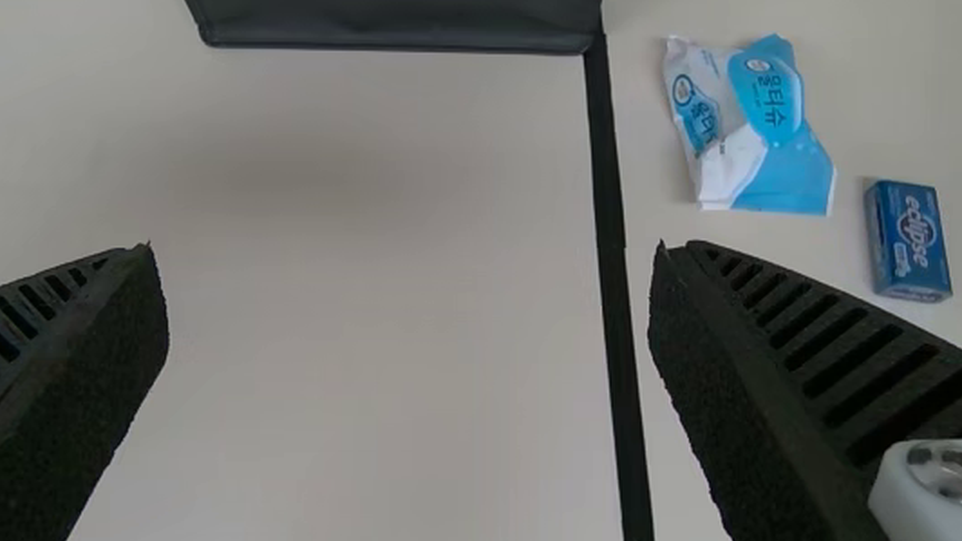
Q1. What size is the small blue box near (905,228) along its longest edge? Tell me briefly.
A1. Around 3.1 inches, longest side.

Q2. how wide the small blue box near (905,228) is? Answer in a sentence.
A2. I'd estimate 1.8 inches.

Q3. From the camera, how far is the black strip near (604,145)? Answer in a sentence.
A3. I'd estimate 19.8 inches.

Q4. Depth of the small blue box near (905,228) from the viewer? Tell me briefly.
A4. Approximately 18.1 inches.

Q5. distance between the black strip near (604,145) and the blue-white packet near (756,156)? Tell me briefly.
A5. Just about 4.0 inches.

